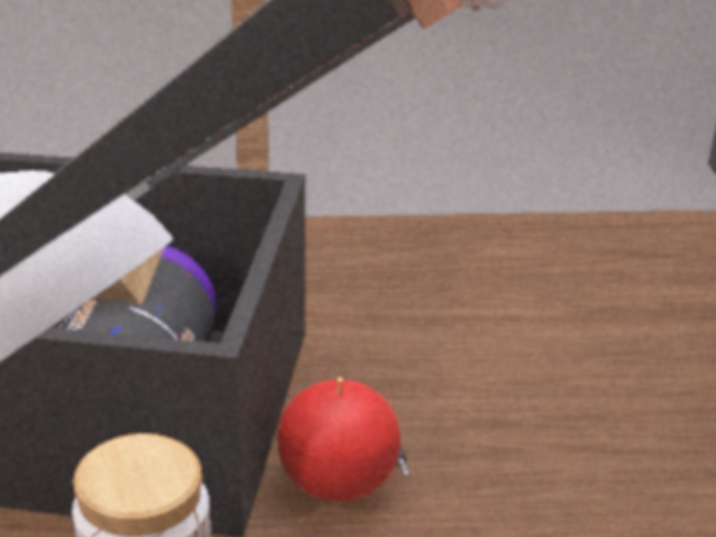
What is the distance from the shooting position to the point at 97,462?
0.535 m

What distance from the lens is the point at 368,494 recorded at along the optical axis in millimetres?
645

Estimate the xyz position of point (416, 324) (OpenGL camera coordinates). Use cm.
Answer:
(4.0, -3.9, -81.5)

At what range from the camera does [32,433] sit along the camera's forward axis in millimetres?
613

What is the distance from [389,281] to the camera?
33.98 inches

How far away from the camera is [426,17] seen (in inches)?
8.26

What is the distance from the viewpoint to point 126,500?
1.687 ft

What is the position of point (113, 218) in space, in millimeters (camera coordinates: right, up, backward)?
(-60, 12, -291)

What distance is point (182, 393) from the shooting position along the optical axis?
0.585 meters

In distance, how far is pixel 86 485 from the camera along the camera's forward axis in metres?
0.521

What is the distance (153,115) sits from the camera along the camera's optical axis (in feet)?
0.699

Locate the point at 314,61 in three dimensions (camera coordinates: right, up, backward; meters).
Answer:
(-0.007, 0.035, -0.202)
